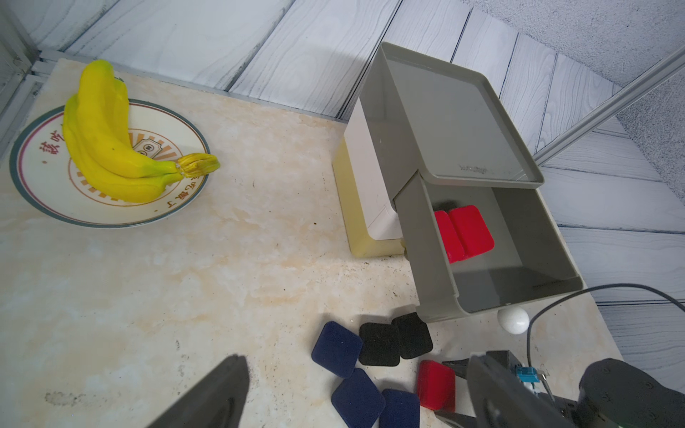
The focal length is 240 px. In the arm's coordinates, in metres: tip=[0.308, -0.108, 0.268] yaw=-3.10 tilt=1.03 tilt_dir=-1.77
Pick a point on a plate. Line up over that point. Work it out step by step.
Plate: pixel (179, 136)
Going straight down, the gripper lands at: (274, 367)
Error right in the image ≈ -0.186 m
Error up in the image ≈ 0.289 m
Image right, in the arm's axes = (cos(yaw), sin(yaw)) = (cos(-3.10), sin(-3.10)) = (-0.999, -0.042)
Image up, in the arm's axes = (-sin(yaw), cos(yaw)) = (0.042, -0.999)
Move = error right × image right + error up × image up = -0.186 × (-0.999, -0.042) + 0.289 × (0.042, -0.999) = (0.198, -0.281) m
Target = tip + move = (0.308, -0.108) + (0.198, -0.281) = (0.506, -0.389) m
Length of the move = √(0.198² + (-0.281)²) = 0.344 m
Lined up to begin with (within 0.02 m)? 0.344 ≥ 0.02, so no
